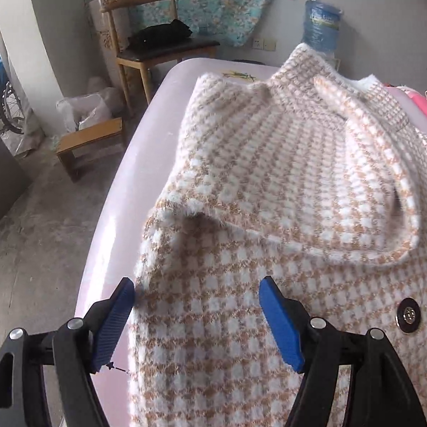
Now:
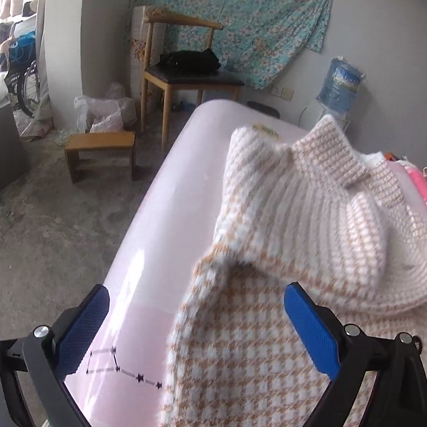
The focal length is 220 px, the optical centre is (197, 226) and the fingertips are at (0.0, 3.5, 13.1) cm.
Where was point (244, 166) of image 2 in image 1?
[201, 110]
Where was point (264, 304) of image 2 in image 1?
[246, 262]
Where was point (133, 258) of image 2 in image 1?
[105, 232]
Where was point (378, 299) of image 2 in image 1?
[391, 244]
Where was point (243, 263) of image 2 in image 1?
[192, 214]
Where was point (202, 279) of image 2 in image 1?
[148, 244]
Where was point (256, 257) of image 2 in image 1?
[203, 204]
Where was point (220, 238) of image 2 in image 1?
[163, 192]
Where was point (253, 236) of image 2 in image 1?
[199, 181]
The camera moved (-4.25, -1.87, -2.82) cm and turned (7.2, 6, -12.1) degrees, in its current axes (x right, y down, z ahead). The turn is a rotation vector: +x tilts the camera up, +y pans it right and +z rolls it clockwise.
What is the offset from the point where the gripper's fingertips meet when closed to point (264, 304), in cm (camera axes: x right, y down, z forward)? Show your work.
Same point in image 1: (246, 262)
Lens distortion: too large to triangulate
Depth ≈ 15.5 cm
Right of the camera ≈ 5.2 cm
Down from the camera ≈ 6.0 cm
From the fingertips = (right, down, depth) - fingertips = (5.2, 6.0, 15.5) - (0.0, 3.5, 13.1) = (5.2, 2.5, 2.4) cm
Would closing now pinch that exact spot? no
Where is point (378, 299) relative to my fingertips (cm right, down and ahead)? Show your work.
Same point in image 1: (391, 244)
Lens distortion: too large to triangulate
Depth ≈ 14.4 cm
Right of the camera ≈ 16.9 cm
Down from the camera ≈ 6.8 cm
From the fingertips = (right, down, depth) - fingertips = (16.9, 6.8, 14.4) - (0.0, 3.5, 13.1) = (16.9, 3.3, 1.3) cm
Would closing now pinch that exact spot? no
